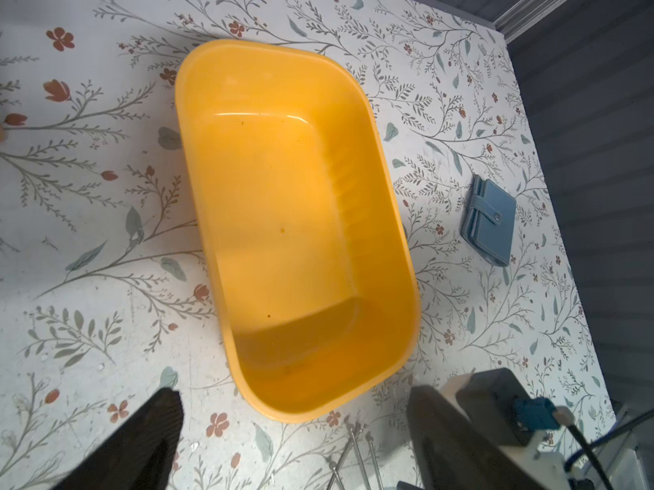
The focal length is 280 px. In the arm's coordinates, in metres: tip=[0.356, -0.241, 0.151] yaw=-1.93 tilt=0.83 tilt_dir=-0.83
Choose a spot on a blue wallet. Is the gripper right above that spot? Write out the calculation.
Blue wallet: pixel (487, 228)
Going straight down, the gripper lands at: (238, 369)
Offset right in the image ≈ 0.355 m
Offset up in the image ≈ 0.138 m
Image right, in the arm's axes = (cos(yaw), sin(yaw)) = (cos(-1.93), sin(-1.93)) = (-0.352, -0.936)
Image up, in the arm's axes = (-sin(yaw), cos(yaw)) = (0.936, -0.352)
Move = offset right × image right + offset up × image up = 0.355 × (-0.352, -0.936) + 0.138 × (0.936, -0.352) = (0.004, -0.381) m
Target = tip + move = (0.356, -0.241) + (0.004, -0.381) = (0.360, -0.622) m
Distance to move = √(0.004² + (-0.381)²) = 0.381 m
Lined up (within 0.02 m)? 0.381 ≥ 0.02, so no
